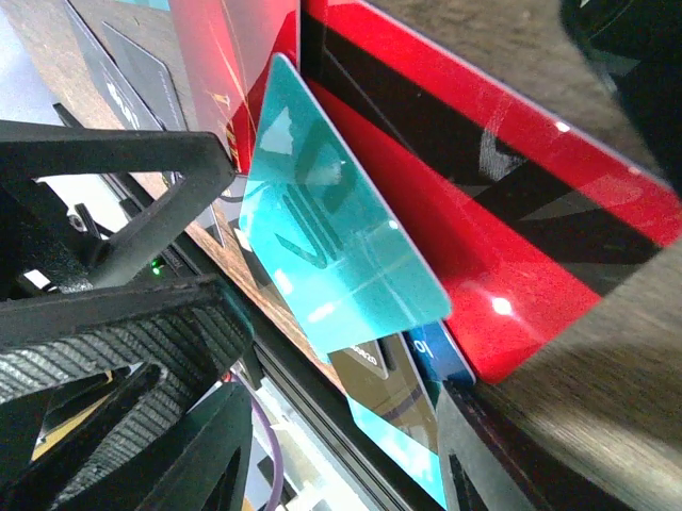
Figure out whether pixel (593,452) or pixel (171,266) is nearer the camera.
pixel (593,452)
depth of pixel (398,446)
Measure in cm. A rough figure will do. Say it as you would aloud.
fourteen centimetres
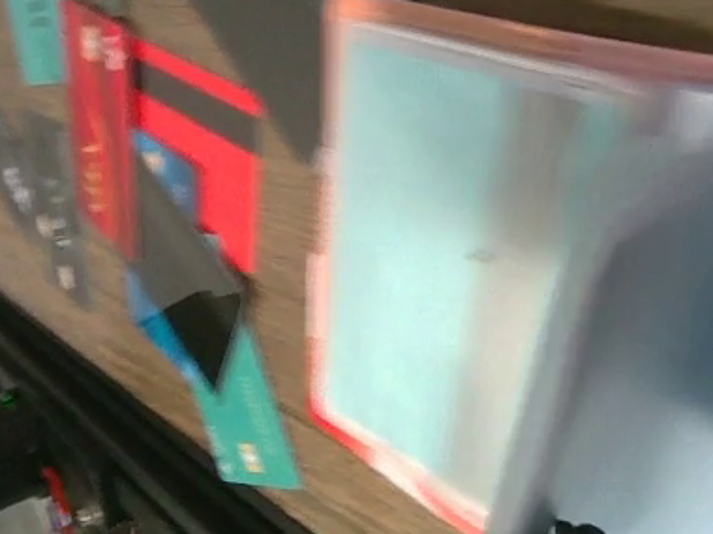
Figure out whether pixel (363,510) or pixel (608,147) is nearer the camera.
pixel (608,147)
depth of pixel (505,403)
Measure in cm. A rough figure will do. Say it as you would aloud.
fourteen centimetres
